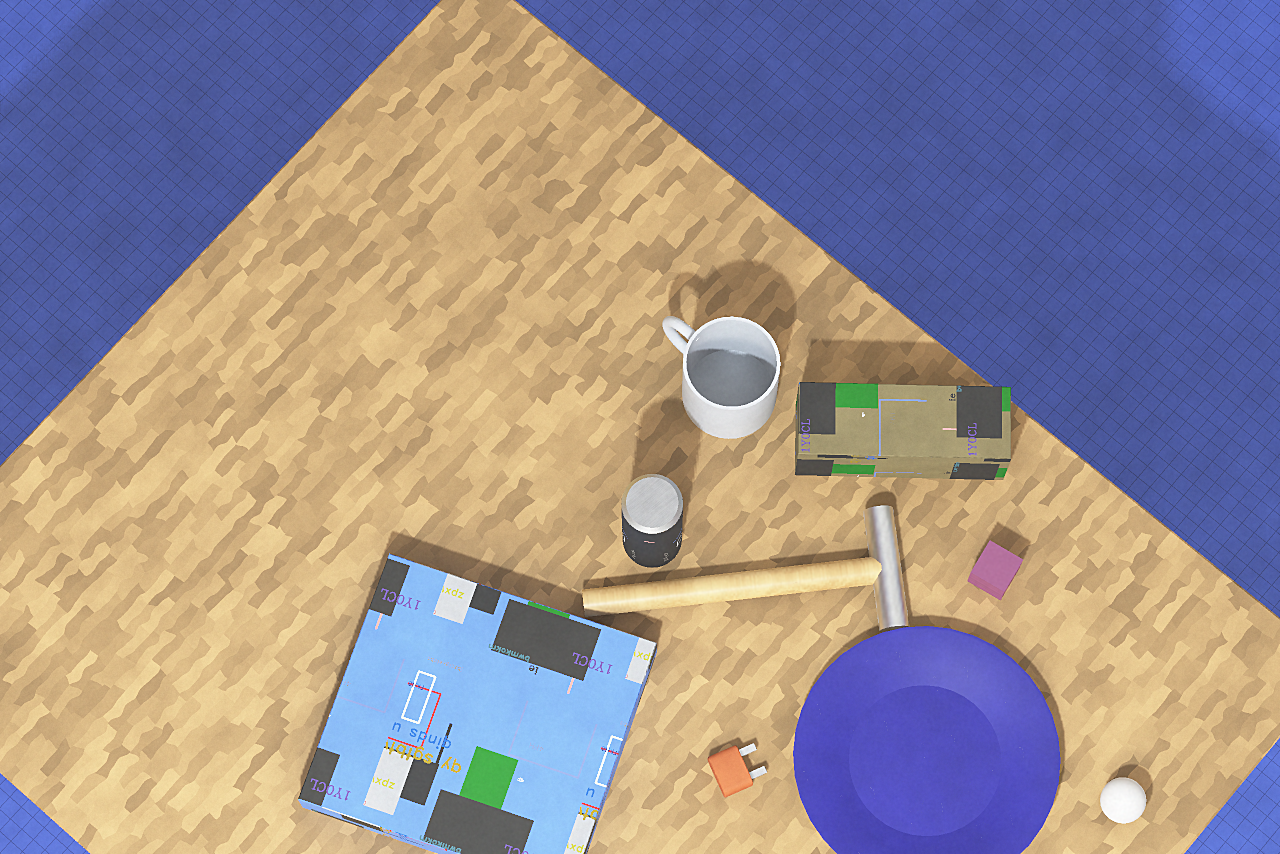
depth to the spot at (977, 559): 305 cm
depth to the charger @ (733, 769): 298 cm
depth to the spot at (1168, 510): 392 cm
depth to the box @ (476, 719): 297 cm
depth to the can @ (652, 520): 292 cm
